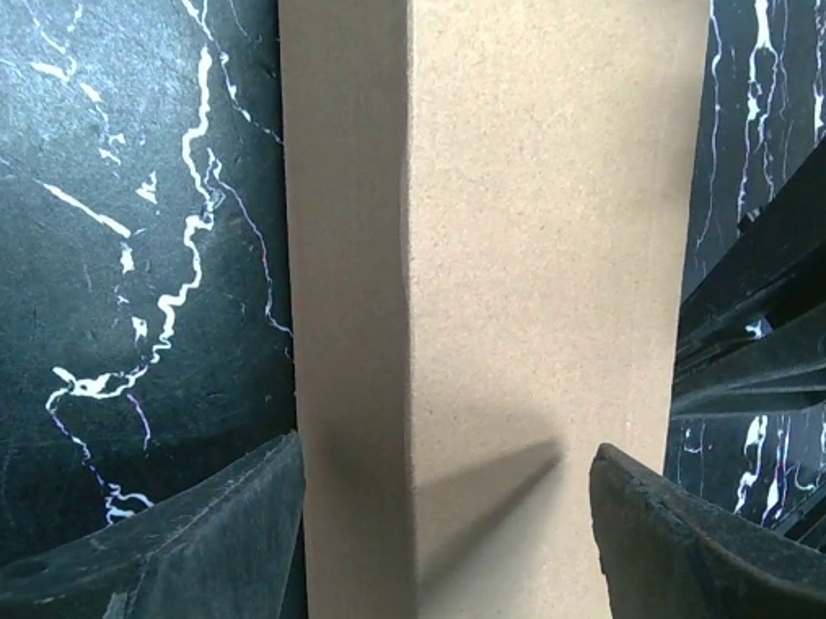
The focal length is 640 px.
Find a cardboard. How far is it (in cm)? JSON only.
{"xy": [489, 134], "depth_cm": 12.1}
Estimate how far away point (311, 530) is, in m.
0.165
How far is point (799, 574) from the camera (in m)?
0.073
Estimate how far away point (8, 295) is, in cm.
12.2
